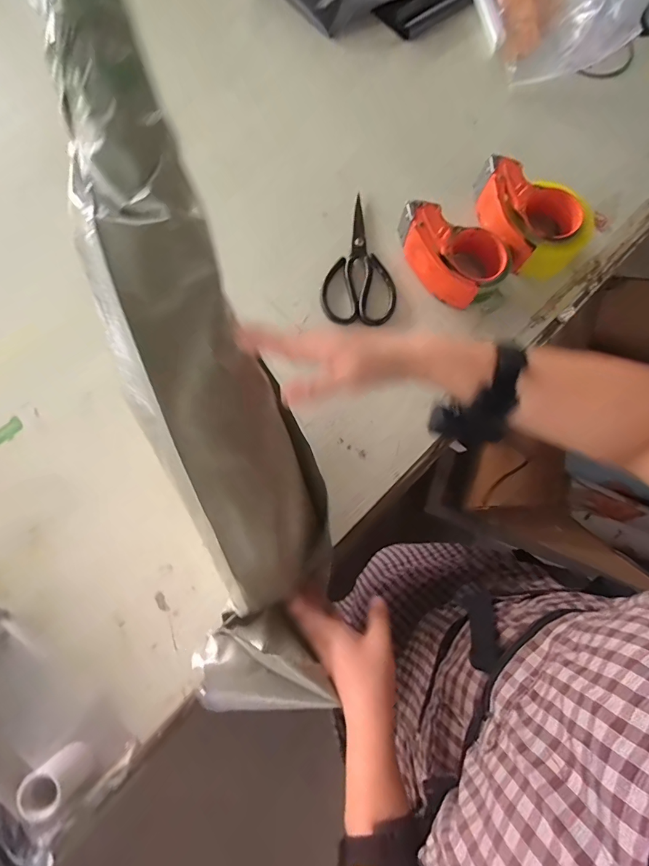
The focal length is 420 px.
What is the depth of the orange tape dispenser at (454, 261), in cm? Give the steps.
Opposite edges: (399, 222), (505, 278)
Physical size parallel to the image plane ≈ 16.7 cm
Size in pixels = √((505 − 399)² + (278 − 222)²) = 120 px
Depth = focal length × physical size / size in pixels = 420 × 16.7 / 120 = 58.5 cm
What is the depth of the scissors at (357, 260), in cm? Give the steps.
Opposite edges: (354, 204), (395, 310)
Physical size parallel to the image plane ≈ 16.3 cm
Size in pixels = √((395 − 354)² + (310 − 204)²) = 114 px
Depth = focal length × physical size / size in pixels = 420 × 16.3 / 114 = 60.1 cm
